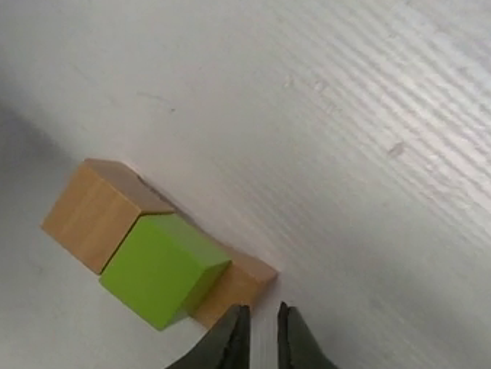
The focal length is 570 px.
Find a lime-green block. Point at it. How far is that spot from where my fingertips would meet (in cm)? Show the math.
Where the fingertips would meet: pixel (263, 320), depth ≈ 14.9 cm
Lime-green block: pixel (166, 266), depth ≈ 16.6 cm
Ahead = object depth − fingertip depth = 16.6 − 14.9 = 1.7 cm
Right of the fingertips ≈ -2.9 cm
Down from the fingertips ≈ -1.4 cm
Distance = √(ahead² + right² + down²) = √(1.7² + (-2.9)² + (-1.4)²) = 3.6 cm
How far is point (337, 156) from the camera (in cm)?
20.1
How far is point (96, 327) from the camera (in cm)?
22.7
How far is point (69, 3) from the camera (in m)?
0.217
